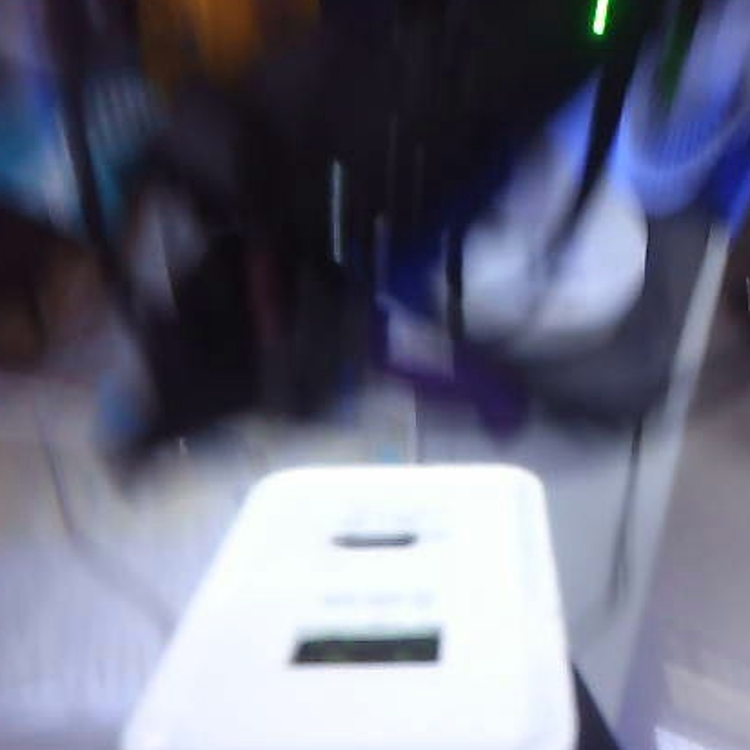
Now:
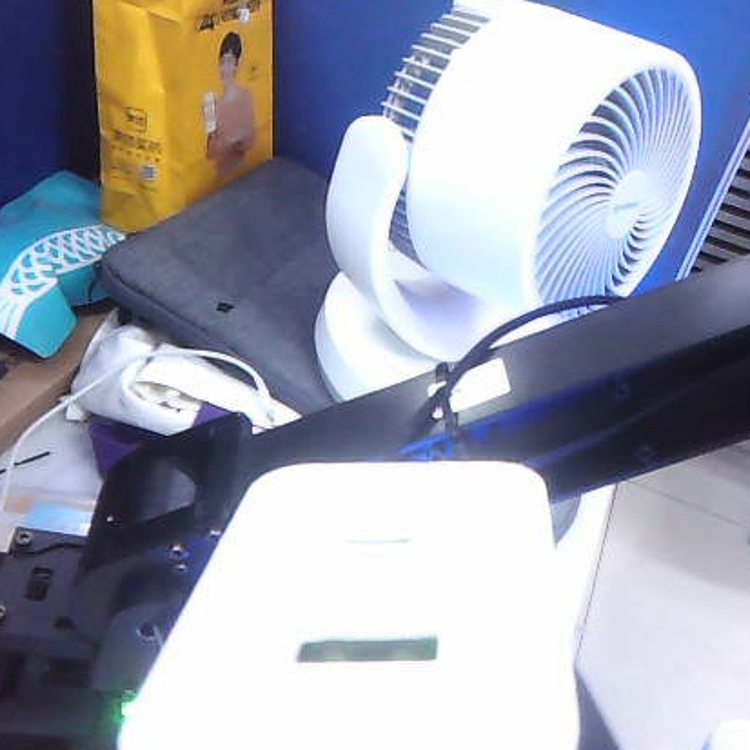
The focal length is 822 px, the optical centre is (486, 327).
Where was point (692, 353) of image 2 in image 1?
moved
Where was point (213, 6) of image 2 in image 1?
out of view
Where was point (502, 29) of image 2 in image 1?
out of view
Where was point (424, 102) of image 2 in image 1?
out of view
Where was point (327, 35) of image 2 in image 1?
out of view
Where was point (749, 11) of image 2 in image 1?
out of view
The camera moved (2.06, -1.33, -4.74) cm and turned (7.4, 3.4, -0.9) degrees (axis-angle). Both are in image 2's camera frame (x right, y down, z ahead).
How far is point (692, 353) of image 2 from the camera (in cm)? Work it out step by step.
In image 1: it moved, so can't triangulate
Estimated depth ≈ 25.7 cm
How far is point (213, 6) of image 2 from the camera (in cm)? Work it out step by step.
In image 1: out of view, so can't triangulate
Estimated depth ≈ 68.9 cm
